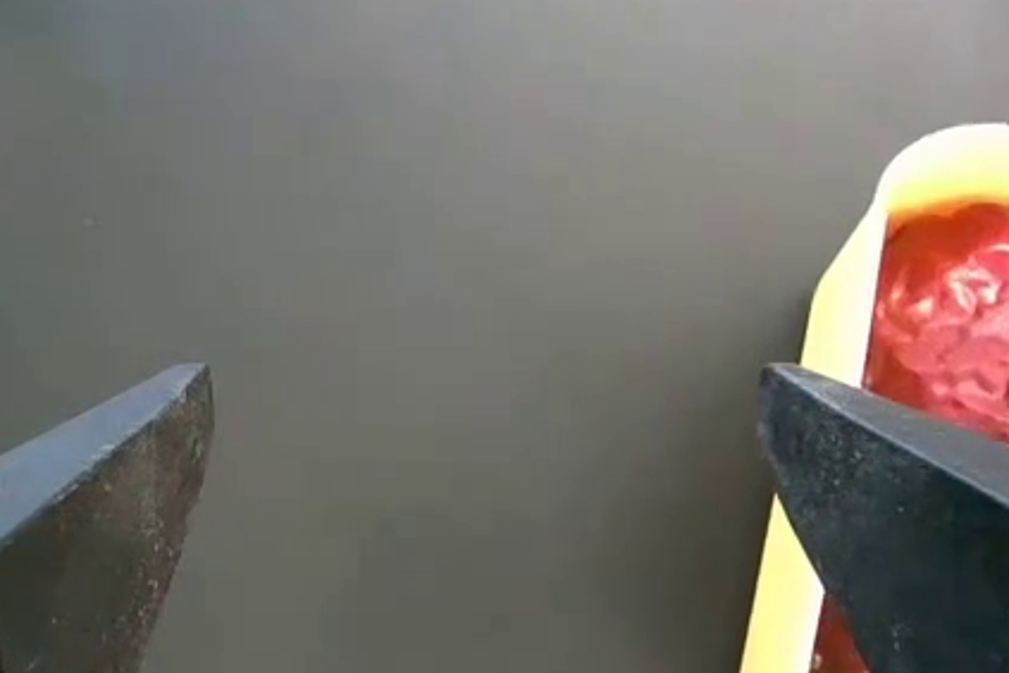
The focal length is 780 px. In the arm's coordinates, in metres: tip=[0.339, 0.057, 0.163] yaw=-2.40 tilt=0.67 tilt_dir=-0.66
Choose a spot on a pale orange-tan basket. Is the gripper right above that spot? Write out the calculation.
Pale orange-tan basket: at (840, 318)
Where the gripper would land: (525, 477)
Offset right in the image ≈ 0.094 m
Offset up in the image ≈ 0.042 m
Image right, in the arm's axes = (cos(yaw), sin(yaw)) = (cos(-2.40), sin(-2.40)) = (-0.737, -0.675)
Image up, in the arm's axes = (-sin(yaw), cos(yaw)) = (0.675, -0.737)
Move = offset right * image right + offset up * image up = 0.094 * (-0.737, -0.675) + 0.042 * (0.675, -0.737) = (-0.041, -0.094) m
New position = tip + move = (0.339, 0.057) + (-0.041, -0.094) = (0.298, -0.037) m
Distance to move = sqrt((-0.041)^2 + (-0.094)^2) = 0.103 m
Lined up (within 0.02 m)? 0.103 >= 0.02, so no
